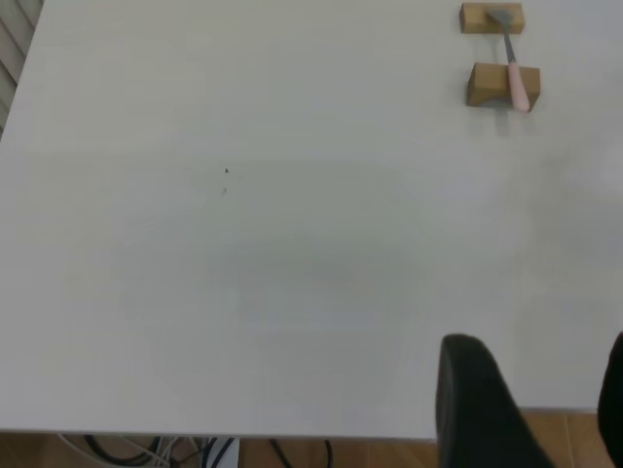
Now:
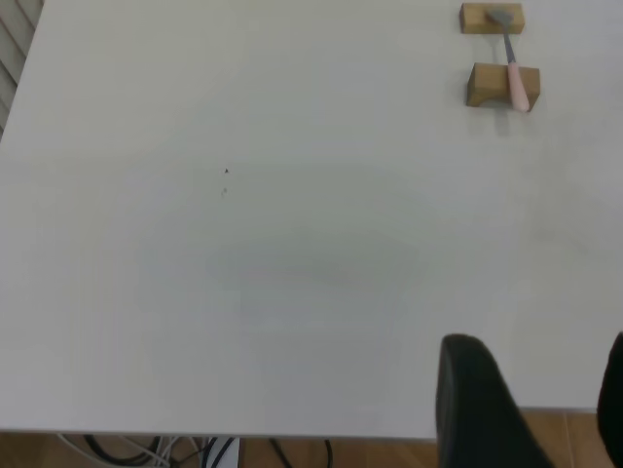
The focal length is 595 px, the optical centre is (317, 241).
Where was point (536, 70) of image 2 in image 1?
[537, 70]
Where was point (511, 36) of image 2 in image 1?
[511, 36]
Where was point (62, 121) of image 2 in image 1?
[62, 121]
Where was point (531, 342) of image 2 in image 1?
[531, 343]
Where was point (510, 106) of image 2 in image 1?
[511, 106]
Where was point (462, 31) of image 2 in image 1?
[462, 31]
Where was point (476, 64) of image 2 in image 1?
[476, 64]
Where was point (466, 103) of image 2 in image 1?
[467, 103]
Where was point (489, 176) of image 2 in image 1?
[489, 177]
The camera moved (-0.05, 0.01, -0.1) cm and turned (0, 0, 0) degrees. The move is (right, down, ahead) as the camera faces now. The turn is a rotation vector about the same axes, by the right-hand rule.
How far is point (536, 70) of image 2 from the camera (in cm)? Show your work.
Match in image 1: (537, 70)
Lens distortion: small
Without the rotation = (537, 70) rotated by (0, 0, 0) degrees = (537, 70)
Disparity in x = 537 - 536 = 1 px, too small to triangulate
Depth ≈ 54.3 cm
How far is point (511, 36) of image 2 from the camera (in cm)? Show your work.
Match in image 1: (511, 36)
Lens distortion: small
Without the rotation = (511, 36) rotated by (0, 0, 0) degrees = (511, 36)
Disparity in x = 511 - 511 = 0 px, too small to triangulate
Depth ≈ 60.1 cm
